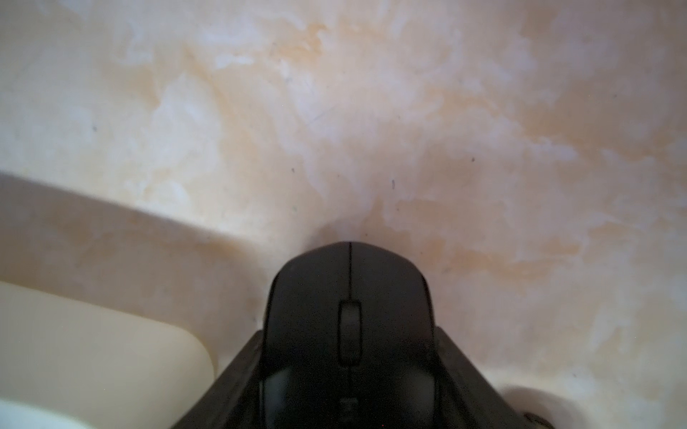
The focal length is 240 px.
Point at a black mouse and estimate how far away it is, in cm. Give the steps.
Pixel: (349, 359)
Endpoints: (263, 335), (433, 335)
Apparent size = 433 - 263 = 170 px
True size ≈ 5.2 cm
Depth = focal length · true size / apparent size = 240 · 5.2 / 170 = 7.3 cm
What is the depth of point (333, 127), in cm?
8.6
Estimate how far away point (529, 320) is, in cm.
10.1
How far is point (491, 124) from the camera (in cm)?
8.7
